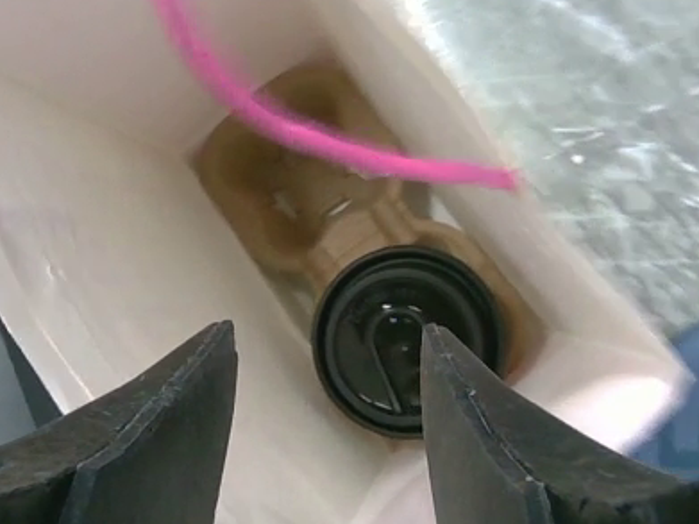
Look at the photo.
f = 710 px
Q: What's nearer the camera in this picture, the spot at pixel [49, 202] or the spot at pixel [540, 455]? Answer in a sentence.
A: The nearer one is the spot at pixel [540, 455].
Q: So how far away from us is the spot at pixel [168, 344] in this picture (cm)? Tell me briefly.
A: 25.0 centimeters, roughly.
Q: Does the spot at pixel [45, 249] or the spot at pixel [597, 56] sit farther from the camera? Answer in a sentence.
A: That would be the spot at pixel [597, 56].
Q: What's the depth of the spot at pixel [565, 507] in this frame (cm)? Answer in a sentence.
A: That's 4.8 centimeters.
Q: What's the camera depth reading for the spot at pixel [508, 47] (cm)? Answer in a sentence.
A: It's about 43.9 centimeters away.
